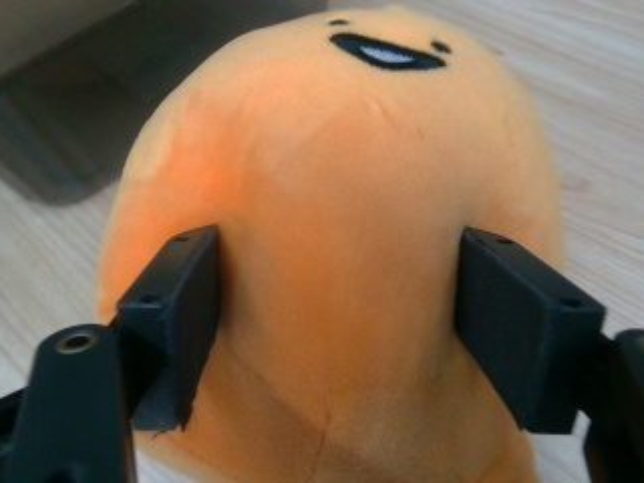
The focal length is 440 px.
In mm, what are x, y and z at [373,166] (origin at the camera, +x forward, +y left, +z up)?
(104, -12, 18)

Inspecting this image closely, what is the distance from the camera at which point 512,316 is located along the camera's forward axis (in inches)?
3.12

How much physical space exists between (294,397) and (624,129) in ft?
0.692

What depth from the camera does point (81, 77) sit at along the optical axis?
0.808ft

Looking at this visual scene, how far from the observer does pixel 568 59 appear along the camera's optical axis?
244 mm

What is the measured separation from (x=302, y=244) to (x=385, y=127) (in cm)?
3.6

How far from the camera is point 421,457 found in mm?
100

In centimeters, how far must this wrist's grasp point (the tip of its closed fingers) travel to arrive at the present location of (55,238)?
14.6

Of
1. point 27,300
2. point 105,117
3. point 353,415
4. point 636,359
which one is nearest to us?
point 636,359

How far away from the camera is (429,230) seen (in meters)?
0.103

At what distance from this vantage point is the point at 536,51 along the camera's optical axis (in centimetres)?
24.8

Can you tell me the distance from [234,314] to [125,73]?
20.4cm

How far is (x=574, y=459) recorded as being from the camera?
14.3 centimetres

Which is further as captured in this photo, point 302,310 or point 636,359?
point 302,310

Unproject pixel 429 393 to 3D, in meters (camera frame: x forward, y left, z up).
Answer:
(0.100, -0.024, -0.034)

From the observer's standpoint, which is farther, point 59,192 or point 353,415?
point 59,192

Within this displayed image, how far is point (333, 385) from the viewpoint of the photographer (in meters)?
0.098

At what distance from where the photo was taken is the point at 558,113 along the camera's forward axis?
224mm

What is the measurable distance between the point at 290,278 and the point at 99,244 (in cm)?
12.7

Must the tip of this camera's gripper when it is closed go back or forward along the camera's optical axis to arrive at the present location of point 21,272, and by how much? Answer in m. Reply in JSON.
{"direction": "forward", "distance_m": 0.070}

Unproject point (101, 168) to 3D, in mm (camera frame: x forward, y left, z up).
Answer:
(211, 110, 37)

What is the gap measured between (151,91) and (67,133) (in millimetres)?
51

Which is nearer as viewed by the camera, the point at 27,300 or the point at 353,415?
the point at 353,415

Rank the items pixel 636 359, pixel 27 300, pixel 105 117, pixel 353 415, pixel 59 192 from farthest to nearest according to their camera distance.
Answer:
pixel 105 117 → pixel 59 192 → pixel 27 300 → pixel 353 415 → pixel 636 359

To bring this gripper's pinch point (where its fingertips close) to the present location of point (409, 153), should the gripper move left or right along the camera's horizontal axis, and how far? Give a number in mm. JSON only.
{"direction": "right", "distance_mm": 20}

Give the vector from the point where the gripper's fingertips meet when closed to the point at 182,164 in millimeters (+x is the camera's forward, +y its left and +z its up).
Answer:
(3, 39, 27)

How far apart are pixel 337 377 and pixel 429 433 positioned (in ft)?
0.081
